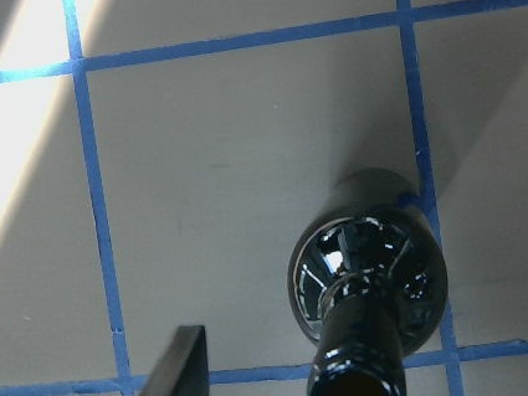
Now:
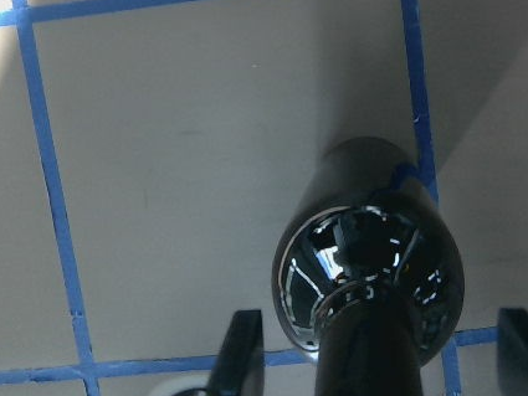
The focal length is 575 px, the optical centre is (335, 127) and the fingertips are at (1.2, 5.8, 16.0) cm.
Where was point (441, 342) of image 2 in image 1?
[427, 333]
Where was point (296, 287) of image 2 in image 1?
[307, 287]
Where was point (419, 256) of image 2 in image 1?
[409, 259]
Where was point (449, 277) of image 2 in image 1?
[433, 279]
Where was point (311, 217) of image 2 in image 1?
[319, 228]
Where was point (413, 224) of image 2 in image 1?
[405, 234]
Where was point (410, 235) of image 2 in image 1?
[402, 242]
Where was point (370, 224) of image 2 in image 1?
[369, 231]
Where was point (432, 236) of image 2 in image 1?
[421, 245]
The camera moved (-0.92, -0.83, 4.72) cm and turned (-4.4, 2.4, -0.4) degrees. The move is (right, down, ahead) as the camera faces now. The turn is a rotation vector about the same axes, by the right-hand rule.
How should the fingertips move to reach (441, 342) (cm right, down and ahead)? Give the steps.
Match in image 1: (427, 333)
Lens distortion: small
Corrected for the turn = (427, 333) rotated by (4.4, -2.4, 0.4) degrees = (399, 284)
Disparity in y = 284 - 342 = -58 px
Pixels from centre = 284 - 127 = 157 px
Depth = (focal length * move down - pixels from centre * move ahead) / disparity = (575 * (-0.83) - 157 * 4.72) / (-58) = (-477.25 - 741.04) / (-58) = -1218.29 / (-58) = 21.0 cm
Right of the camera = (x - centre x) * depth / focal length = (441 - 335) * 21.0 / 575 = 3.9 cm
Down from the camera = (y - centre y) * depth / focal length = (342 - 127) * 21.0 / 575 = 7.9 cm
From the fingertips = (right, down, depth) - fingertips = (3.9, 7.9, 21.0) - (1.2, 5.8, 16.0) = (2.7, 2.1, 5.0) cm
Would closing now pinch that exact spot? no
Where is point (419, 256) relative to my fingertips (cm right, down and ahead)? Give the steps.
Match in image 1: (409, 259)
Lens distortion: small
Corrected for the turn = (409, 259) rotated by (4.4, -2.4, 0.4) degrees = (383, 213)
Disparity in y = 213 - 256 = -43 px
Pixels from centre = 213 - 127 = 86 px
Depth = (focal length * move down - pixels from centre * move ahead) / disparity = (575 * (-0.83) - 86 * 4.72) / (-43) = (-477.25 - 405.92) / (-43) = -883.17 / (-43) = 20.5 cm
Right of the camera = (x - centre x) * depth / focal length = (419 - 335) * 20.5 / 575 = 3.0 cm
Down from the camera = (y - centre y) * depth / focal length = (256 - 127) * 20.5 / 575 = 4.6 cm
From the fingertips = (right, down, depth) - fingertips = (3.0, 4.6, 20.5) - (1.2, 5.8, 16.0) = (1.8, -1.2, 4.5) cm
Would closing now pinch that exact spot? no
